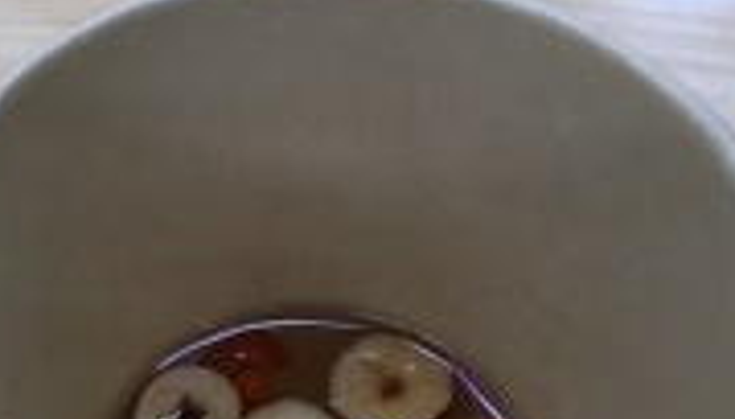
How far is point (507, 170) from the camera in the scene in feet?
0.35

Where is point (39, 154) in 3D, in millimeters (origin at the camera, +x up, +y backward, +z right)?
(6, -88, -34)

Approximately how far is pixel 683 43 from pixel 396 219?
168mm

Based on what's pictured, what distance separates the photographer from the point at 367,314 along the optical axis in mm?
140

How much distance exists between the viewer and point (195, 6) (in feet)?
0.31

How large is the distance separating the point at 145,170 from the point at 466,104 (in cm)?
3.8

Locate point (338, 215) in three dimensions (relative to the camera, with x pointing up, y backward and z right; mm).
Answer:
(-1, -126, -4)

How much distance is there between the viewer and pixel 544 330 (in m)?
0.11

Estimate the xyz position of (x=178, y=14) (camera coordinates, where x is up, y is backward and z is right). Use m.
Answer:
(0.021, -0.095, -0.020)

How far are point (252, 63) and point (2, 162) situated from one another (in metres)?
0.03

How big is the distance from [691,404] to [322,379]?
59mm

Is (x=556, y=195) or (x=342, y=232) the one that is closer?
(x=556, y=195)

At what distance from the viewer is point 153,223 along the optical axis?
4.40 inches

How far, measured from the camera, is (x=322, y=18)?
102 millimetres

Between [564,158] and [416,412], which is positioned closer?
[564,158]

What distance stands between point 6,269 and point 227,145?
3.5cm

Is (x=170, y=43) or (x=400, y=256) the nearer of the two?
(x=170, y=43)

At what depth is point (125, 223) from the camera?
0.350 ft

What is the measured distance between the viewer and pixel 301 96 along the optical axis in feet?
0.36

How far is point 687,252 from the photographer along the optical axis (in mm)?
89
